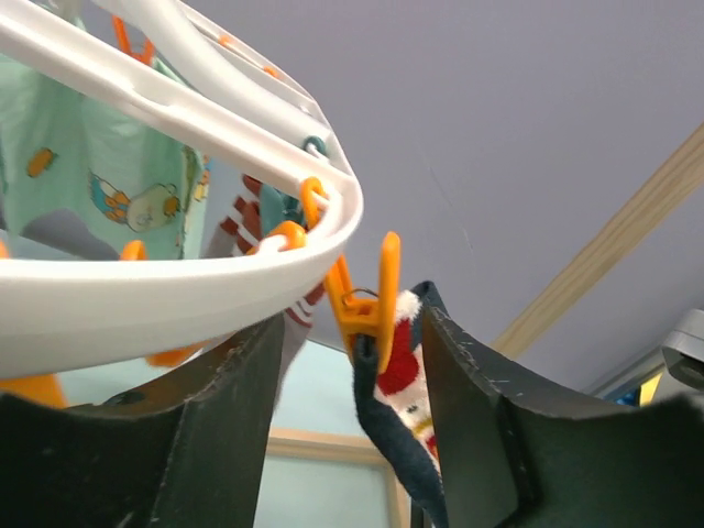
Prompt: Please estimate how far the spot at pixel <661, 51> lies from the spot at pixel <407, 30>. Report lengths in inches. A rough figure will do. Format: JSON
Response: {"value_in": 10}

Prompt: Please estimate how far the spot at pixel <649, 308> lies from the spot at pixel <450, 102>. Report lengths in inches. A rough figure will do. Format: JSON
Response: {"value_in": 17}

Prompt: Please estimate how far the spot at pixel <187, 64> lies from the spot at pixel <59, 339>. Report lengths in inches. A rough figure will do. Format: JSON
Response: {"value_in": 6}

